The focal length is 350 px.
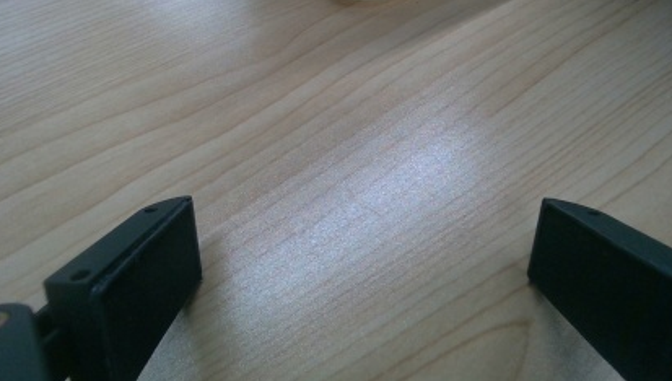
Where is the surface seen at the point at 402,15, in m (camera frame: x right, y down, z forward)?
(0.028, -0.073, 0.146)

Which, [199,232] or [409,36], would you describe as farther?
[409,36]

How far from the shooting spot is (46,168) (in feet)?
0.37

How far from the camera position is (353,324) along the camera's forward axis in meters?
0.09

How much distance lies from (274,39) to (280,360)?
115 millimetres

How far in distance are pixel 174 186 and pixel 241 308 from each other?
0.04 m

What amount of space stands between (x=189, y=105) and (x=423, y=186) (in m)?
0.09

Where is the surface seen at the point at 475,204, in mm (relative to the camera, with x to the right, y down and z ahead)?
(43, 4, 108)

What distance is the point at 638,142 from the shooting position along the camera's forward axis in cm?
11.8

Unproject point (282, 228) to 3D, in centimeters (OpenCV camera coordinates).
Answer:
(-1.6, 1.1, 10.5)

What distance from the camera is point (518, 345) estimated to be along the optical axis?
9.1 centimetres

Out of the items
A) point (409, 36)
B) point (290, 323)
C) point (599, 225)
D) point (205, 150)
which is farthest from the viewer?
point (409, 36)

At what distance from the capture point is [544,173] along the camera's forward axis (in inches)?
4.45

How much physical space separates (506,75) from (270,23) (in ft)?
0.31

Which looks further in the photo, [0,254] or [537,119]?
[537,119]

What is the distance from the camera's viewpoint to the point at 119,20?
14.4cm

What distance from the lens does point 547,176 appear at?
0.370 ft

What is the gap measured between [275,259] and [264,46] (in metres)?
0.09

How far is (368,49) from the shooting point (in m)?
0.14

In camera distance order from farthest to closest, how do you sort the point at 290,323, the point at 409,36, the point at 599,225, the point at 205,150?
the point at 409,36
the point at 205,150
the point at 290,323
the point at 599,225

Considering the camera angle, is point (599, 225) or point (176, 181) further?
point (176, 181)

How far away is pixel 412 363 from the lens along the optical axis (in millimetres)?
89

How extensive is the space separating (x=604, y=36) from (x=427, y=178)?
0.10 meters
